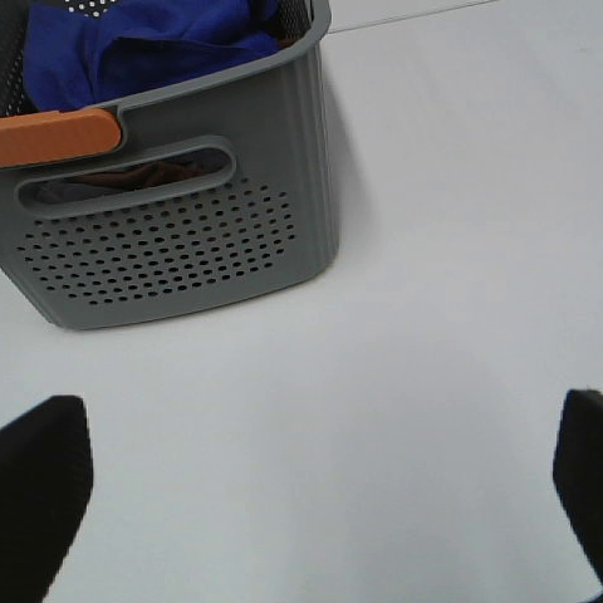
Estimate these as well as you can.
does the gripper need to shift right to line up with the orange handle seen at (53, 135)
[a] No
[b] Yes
[a] No
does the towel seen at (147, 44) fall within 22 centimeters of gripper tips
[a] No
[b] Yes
[a] No
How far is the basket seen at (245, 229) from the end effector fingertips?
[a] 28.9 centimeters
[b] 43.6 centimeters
[a] 28.9 centimeters
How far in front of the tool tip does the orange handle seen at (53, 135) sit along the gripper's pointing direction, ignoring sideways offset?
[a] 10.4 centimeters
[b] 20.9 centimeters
[b] 20.9 centimeters
